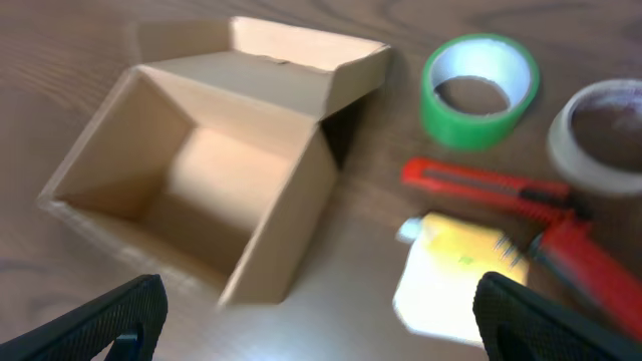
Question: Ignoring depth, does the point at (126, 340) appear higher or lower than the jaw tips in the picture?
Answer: Lower

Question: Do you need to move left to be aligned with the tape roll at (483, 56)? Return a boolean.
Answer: False

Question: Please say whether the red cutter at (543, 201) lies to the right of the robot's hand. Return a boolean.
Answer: True

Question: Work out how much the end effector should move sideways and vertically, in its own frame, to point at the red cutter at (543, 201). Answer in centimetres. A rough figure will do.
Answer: 18 to the right, 5 down

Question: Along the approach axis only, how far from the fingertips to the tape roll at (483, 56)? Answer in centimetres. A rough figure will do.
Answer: 23

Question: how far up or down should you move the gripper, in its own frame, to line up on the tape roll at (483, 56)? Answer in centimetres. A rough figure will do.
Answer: 5 up

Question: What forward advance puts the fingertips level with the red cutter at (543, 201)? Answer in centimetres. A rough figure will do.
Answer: 16

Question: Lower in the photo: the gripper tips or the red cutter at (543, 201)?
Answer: The gripper tips

